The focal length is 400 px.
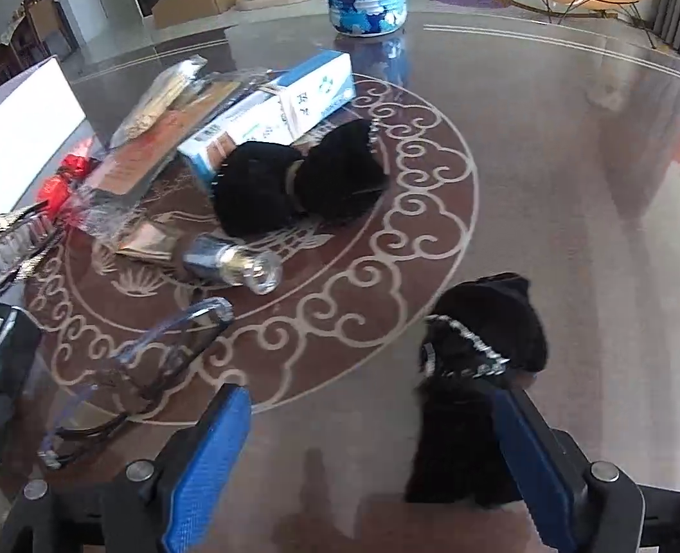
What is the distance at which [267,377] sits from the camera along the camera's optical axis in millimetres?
177

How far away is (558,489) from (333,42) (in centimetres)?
44.3

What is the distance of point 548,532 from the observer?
62 millimetres

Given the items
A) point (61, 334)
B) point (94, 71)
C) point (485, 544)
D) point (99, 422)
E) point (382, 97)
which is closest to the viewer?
point (485, 544)

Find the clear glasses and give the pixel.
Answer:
[137, 371]

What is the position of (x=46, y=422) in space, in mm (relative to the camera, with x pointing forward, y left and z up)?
(177, 178, -85)

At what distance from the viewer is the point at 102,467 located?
0.159 metres

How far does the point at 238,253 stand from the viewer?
18.9 centimetres

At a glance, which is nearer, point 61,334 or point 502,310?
point 502,310

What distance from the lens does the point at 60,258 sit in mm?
255

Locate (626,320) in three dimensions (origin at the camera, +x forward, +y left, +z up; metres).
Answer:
(0.160, -0.143, -0.022)

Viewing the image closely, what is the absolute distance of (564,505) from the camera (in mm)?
59

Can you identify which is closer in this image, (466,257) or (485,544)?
(485,544)

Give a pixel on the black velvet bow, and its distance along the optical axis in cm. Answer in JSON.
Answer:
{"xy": [474, 359], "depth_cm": 14.2}

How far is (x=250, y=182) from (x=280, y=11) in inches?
96.14

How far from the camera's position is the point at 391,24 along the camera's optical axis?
0.364 m

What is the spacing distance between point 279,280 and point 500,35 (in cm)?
37.5

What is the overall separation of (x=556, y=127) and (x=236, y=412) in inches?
11.18

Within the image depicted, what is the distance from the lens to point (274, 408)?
167 mm
